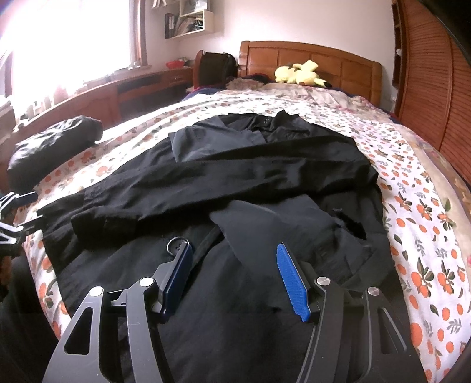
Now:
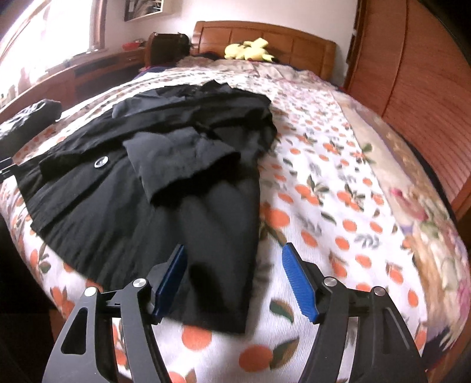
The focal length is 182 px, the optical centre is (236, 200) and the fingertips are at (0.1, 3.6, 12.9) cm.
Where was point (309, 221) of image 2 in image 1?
[426, 322]
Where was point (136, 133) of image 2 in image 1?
[231, 202]
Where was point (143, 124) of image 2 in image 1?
[232, 182]
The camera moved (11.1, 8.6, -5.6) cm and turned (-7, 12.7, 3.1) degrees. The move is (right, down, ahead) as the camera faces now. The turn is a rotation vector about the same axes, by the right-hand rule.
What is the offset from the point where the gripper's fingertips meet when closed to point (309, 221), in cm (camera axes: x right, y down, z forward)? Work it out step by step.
Same point in image 1: (426, 322)
Lens distortion: too large to triangulate
Depth ~ 18.6 cm
Right of the camera ~ 8.1 cm
Down from the camera ~ 2.3 cm
Offset = (right, down, depth) - fingertips = (8.1, 2.3, 18.6) - (0.1, 3.6, 12.9) = (8.0, -1.3, 5.7) cm
If I closed now, would that point be between the fingertips? no
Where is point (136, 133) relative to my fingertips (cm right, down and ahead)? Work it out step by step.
Same point in image 1: (231, 202)
Lens distortion: too large to triangulate
Depth ~ 24.4 cm
Right of the camera ~ -15.9 cm
Down from the camera ~ -10.6 cm
Offset = (right, down, depth) - fingertips = (-15.9, -10.6, 24.4) - (0.1, 3.6, 12.9) = (-16.0, -14.2, 11.5) cm
If I closed now, would that point be between the fingertips? no
